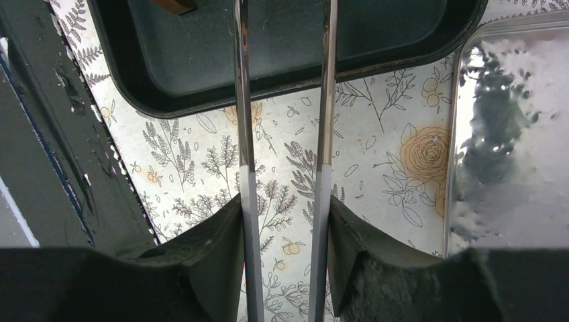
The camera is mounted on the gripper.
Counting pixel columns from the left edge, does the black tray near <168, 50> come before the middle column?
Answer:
yes
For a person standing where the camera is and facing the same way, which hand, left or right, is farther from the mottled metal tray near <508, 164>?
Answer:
left
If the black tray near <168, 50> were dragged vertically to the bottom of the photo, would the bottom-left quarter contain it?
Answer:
yes
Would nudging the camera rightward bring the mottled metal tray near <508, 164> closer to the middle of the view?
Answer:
yes
